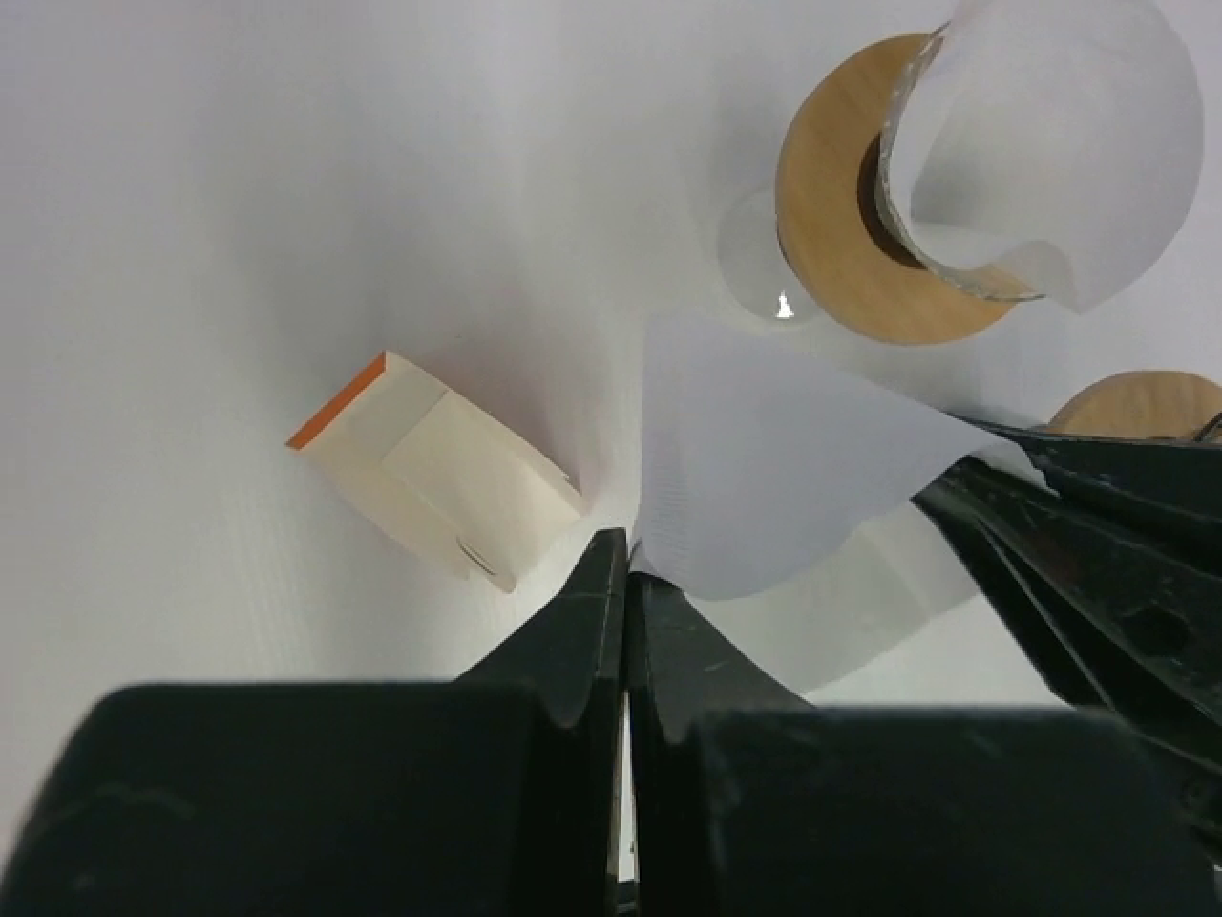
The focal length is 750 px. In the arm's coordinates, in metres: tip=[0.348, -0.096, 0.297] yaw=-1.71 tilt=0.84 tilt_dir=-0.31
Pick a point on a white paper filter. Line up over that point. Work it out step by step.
White paper filter: pixel (1051, 148)
Going straight down, the gripper lands at: (544, 469)
Error right in the image ≈ 0.171 m
Error up in the image ≈ 0.123 m
Image right, in the arm's axes = (cos(yaw), sin(yaw)) = (cos(-1.71), sin(-1.71)) = (-0.139, -0.990)
Image up, in the arm's axes = (-sin(yaw), cos(yaw)) = (0.990, -0.139)
Move = error right * image right + error up * image up = 0.171 * (-0.139, -0.990) + 0.123 * (0.990, -0.139) = (0.098, -0.186) m
New position = tip + move = (0.348, -0.096) + (0.098, -0.186) = (0.446, -0.282) m
Distance to move = sqrt(0.098^2 + (-0.186)^2) = 0.210 m
Already lined up (within 0.02 m)? 0.210 >= 0.02, so no
